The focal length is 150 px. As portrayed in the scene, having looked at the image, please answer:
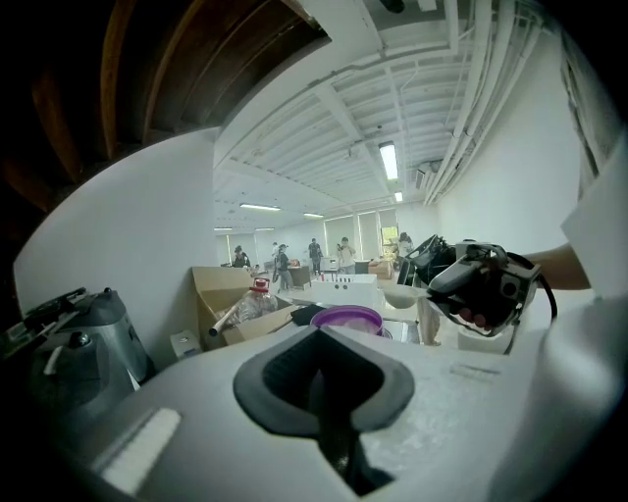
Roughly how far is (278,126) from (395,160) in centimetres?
156.9

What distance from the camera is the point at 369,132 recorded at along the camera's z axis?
1569 mm

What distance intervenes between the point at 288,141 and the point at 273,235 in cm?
318.4

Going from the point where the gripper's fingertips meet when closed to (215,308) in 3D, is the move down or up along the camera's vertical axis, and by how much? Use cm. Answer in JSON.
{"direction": "down", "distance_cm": 36.8}

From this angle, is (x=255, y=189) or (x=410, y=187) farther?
(x=410, y=187)

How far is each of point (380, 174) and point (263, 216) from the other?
137.09 inches

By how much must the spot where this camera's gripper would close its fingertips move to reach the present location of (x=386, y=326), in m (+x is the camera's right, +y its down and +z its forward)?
(0.259, 0.232, 0.391)

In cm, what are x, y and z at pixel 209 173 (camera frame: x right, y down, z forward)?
(-102.2, -76.5, 114.0)

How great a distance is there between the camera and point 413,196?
12.001 ft

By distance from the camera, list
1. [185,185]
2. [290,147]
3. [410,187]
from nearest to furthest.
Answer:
[185,185]
[290,147]
[410,187]

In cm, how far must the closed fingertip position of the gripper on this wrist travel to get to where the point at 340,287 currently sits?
311.1

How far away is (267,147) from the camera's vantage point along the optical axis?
1752 millimetres

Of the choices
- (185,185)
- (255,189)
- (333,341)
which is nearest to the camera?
(333,341)

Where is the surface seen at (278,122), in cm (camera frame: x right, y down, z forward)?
(-42.8, -147.6, 132.3)

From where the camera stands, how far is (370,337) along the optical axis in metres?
0.084

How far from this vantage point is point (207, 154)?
1085mm

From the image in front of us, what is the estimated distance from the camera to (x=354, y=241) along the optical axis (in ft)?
13.565

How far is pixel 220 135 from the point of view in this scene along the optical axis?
1.078 m

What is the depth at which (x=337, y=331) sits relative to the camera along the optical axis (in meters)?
0.098

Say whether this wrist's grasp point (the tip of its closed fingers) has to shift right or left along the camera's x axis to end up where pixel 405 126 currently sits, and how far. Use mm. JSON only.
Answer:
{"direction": "right", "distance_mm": 1141}

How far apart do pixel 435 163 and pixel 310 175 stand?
8.105ft

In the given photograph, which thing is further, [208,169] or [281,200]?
[281,200]

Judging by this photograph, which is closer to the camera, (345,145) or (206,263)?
(206,263)

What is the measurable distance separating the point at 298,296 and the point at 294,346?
159.49 inches

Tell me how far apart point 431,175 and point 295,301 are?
3.368 meters

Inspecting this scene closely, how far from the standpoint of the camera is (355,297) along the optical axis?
9.535 feet

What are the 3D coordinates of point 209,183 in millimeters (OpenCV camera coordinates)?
(-1011, -654, 1153)
